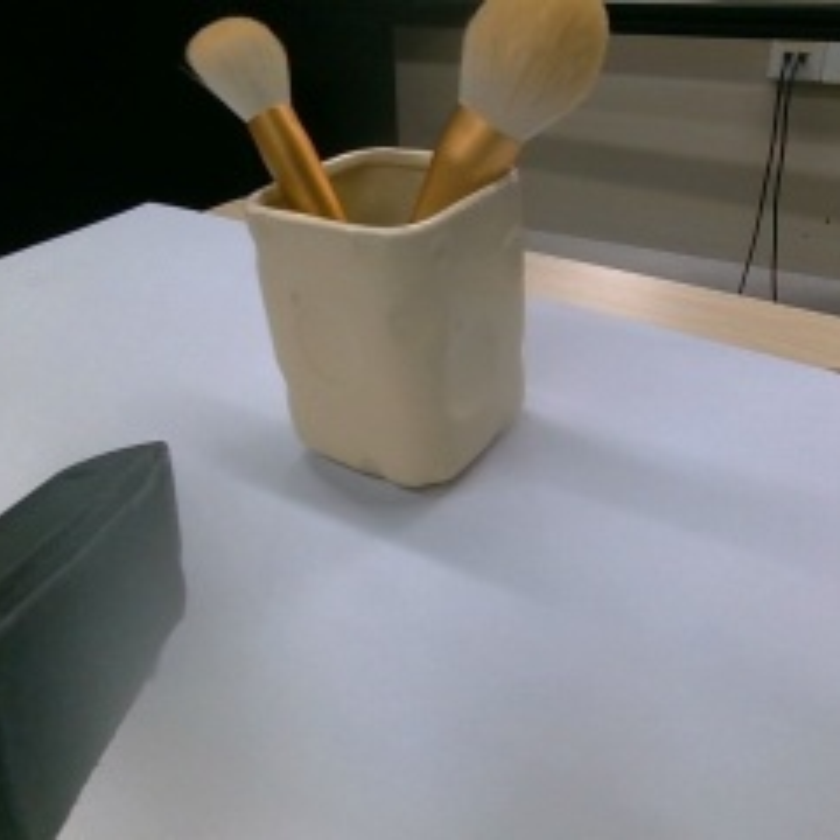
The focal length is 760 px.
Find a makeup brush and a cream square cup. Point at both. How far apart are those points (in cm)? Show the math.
Makeup brush: pixel (239, 57), depth ≈ 25.3 cm
Cream square cup: pixel (393, 295), depth ≈ 24.7 cm
Gap in the image plane ≈ 9.6 cm
Depth gap = 25.3 − 24.7 = 0.6 cm
Total distance = √(gap in the image plane² + depth gap²) = √(9.6² + 0.6²) = 9.6 cm
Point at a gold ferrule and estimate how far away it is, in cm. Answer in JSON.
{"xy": [288, 155], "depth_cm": 26.7}
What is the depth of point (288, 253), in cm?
25.9
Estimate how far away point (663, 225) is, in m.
1.497
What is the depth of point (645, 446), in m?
0.315
